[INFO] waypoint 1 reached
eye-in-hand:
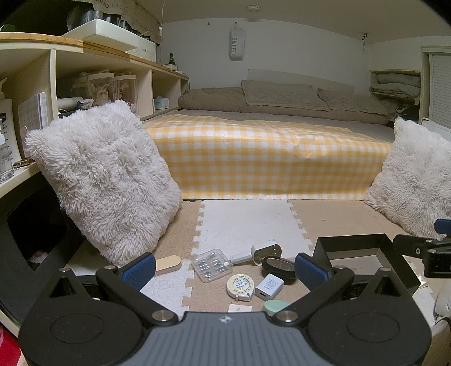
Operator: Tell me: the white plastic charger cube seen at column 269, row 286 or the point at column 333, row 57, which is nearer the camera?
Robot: the white plastic charger cube seen at column 269, row 286
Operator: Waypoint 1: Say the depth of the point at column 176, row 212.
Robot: 1.9 feet
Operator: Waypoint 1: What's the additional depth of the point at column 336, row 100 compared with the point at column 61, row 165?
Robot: 4.2 feet
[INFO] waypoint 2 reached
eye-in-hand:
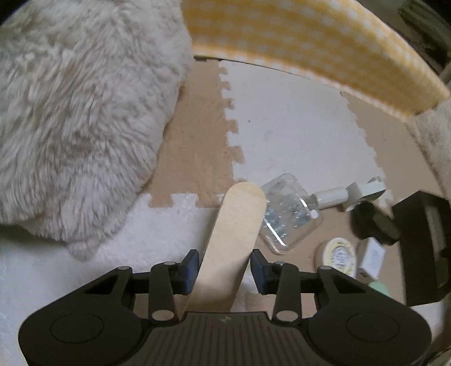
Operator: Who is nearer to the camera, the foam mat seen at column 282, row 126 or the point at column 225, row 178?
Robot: the point at column 225, row 178
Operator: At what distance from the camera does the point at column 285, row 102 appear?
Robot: 1.0 feet
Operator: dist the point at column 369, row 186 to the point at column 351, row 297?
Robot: 0.7 feet
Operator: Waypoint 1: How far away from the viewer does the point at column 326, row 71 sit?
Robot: 5.4 feet
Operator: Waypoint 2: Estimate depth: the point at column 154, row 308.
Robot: 0.2 feet
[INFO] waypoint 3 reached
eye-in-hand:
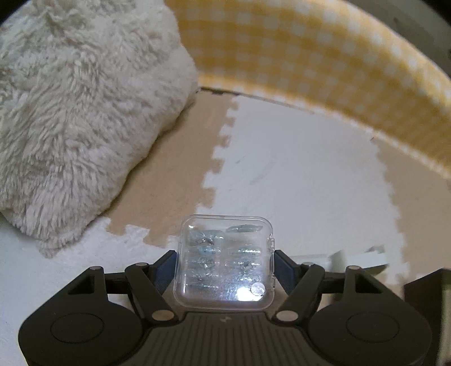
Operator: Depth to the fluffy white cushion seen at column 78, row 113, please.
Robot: 0.4 feet
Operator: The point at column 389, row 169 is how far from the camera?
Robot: 1.0 feet
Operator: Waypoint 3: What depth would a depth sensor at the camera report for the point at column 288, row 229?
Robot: 0.7 feet
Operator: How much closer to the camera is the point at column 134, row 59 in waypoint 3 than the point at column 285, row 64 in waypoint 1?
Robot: 4.9 feet
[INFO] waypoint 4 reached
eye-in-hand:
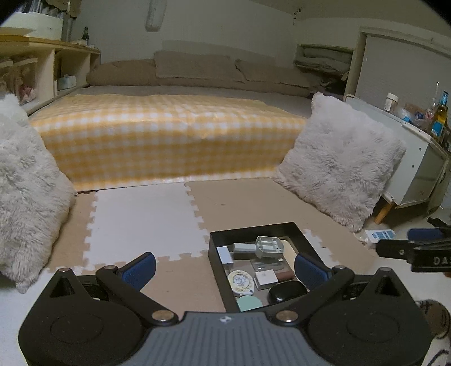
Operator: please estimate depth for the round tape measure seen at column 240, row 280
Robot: 1.2 feet
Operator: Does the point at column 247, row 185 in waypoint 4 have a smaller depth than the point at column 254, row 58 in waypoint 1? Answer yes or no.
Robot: yes
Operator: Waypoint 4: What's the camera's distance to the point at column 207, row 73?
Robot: 4.7 feet
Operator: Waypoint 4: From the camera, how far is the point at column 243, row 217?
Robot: 1.8 feet
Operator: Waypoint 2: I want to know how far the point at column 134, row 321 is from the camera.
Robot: 0.2 feet
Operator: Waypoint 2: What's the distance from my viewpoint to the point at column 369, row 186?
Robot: 0.7 feet
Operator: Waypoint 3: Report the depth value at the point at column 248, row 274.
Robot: 0.4 feet
